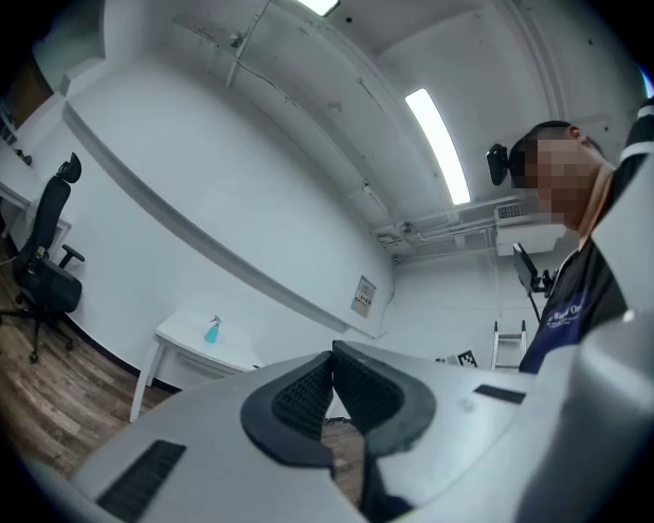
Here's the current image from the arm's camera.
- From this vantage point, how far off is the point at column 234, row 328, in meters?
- 1.35 meters
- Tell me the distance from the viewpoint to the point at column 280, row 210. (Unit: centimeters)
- 164 centimeters
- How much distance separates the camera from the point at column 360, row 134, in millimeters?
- 1676 millimeters
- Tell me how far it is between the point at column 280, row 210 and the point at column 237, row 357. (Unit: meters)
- 1.44 meters
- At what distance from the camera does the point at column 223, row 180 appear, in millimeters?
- 1268 millimeters
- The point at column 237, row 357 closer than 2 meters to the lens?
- Yes
